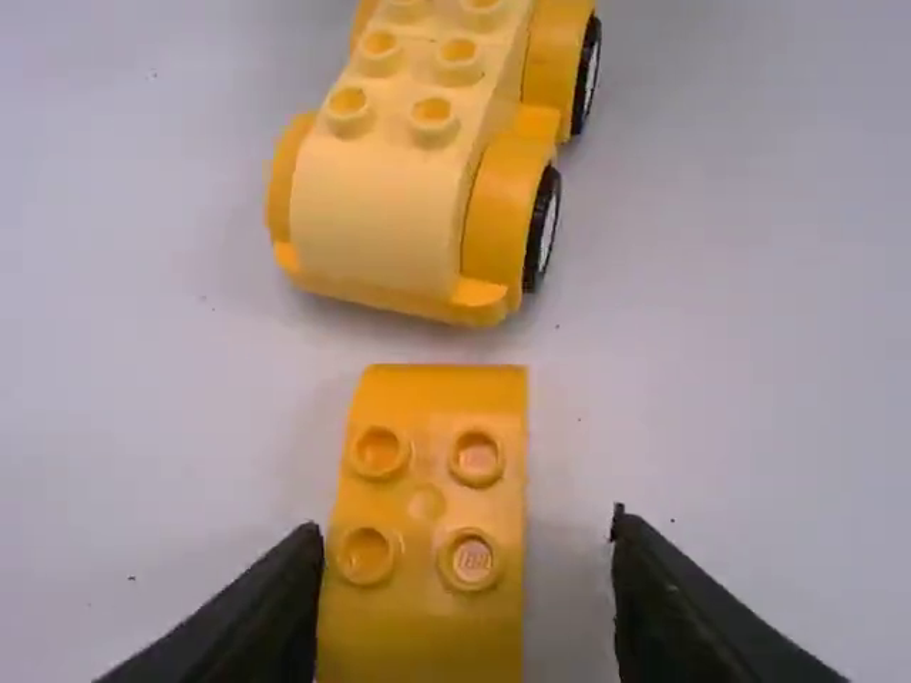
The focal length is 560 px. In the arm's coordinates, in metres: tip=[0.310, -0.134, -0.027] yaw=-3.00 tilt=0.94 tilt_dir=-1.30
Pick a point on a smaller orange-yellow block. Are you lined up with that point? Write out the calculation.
Smaller orange-yellow block: pixel (426, 504)
Going straight down, the gripper lands at: (470, 548)
Error right in the picture ≈ -0.006 m
Error up in the picture ≈ 0.006 m
Picture right, in the arm's axes = (cos(yaw), sin(yaw)) = (cos(-3.00), sin(-3.00)) = (-0.990, -0.141)
Picture up, in the arm's axes = (-sin(yaw), cos(yaw)) = (0.141, -0.990)
Move = error right · picture right + error up · picture up = -0.006 · (-0.990, -0.141) + 0.006 · (0.141, -0.990) = (0.007, -0.005) m
Goal = tip + move = (0.310, -0.134) + (0.007, -0.005) = (0.317, -0.139) m
Distance to move = √(0.007² + (-0.005)²) = 0.009 m
Lined up (within 0.02 m)? 0.009 < 0.02, so yes
